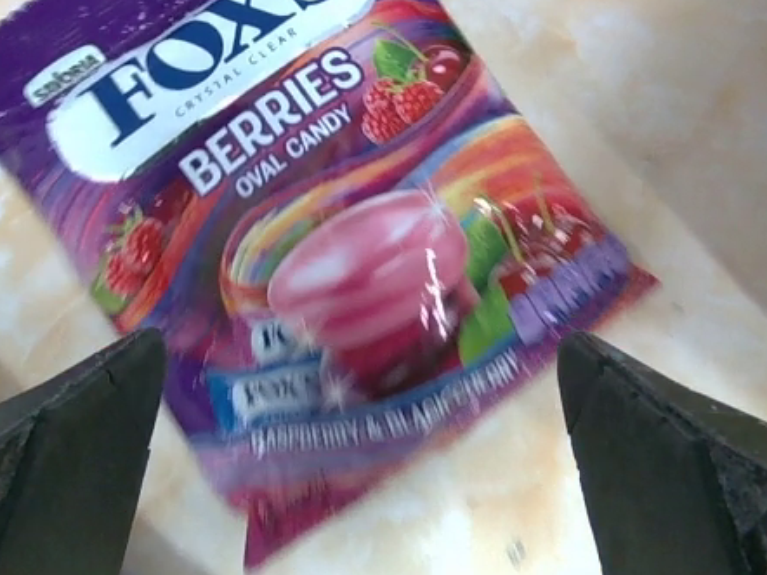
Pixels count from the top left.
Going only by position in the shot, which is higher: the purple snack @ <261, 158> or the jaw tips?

the purple snack @ <261, 158>

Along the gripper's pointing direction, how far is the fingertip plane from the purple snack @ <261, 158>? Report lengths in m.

0.051 m

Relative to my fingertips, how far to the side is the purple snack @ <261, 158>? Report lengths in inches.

left 1.0 in

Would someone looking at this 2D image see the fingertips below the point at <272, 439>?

no

